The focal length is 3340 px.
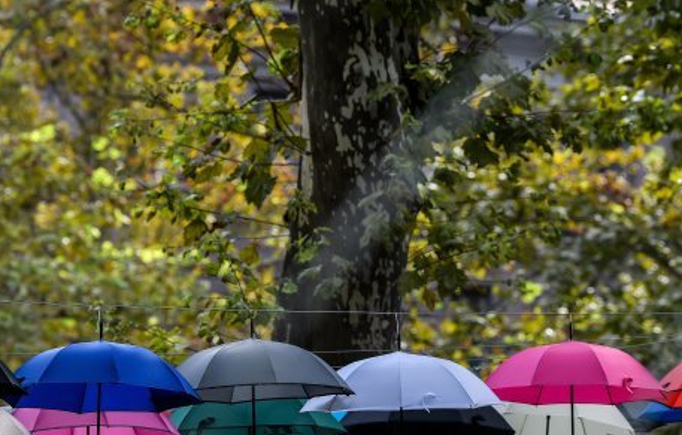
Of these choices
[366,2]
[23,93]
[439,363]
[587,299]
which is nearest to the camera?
[439,363]

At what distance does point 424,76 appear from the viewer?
1857 cm

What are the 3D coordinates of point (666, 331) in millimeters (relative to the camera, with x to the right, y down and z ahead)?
(3091, 1077, 31740)

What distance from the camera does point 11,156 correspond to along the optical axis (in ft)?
122

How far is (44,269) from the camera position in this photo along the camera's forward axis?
3366 centimetres

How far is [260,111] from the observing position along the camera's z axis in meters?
20.9

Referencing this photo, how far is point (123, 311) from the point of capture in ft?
109

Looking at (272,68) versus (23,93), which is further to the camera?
(23,93)

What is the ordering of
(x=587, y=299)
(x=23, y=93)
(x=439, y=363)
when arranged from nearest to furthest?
(x=439, y=363) < (x=587, y=299) < (x=23, y=93)

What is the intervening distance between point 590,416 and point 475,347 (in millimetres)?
13536

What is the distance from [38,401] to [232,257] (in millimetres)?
4582

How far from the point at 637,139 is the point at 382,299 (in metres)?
10.8

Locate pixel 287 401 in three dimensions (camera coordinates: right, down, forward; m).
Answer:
(-0.25, 0.86, 15.57)

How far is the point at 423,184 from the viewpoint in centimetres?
1822

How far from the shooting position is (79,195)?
37120 millimetres

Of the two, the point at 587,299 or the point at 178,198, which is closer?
the point at 178,198

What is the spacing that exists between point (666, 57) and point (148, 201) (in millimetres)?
5174

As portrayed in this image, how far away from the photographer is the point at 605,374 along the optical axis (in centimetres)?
1505

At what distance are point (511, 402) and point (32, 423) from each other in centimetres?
230

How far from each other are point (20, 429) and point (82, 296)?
747 inches

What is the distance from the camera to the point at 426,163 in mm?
18108

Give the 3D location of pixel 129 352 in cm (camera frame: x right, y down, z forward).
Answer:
(-90, 57, 1416)

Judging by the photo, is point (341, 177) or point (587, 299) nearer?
point (341, 177)
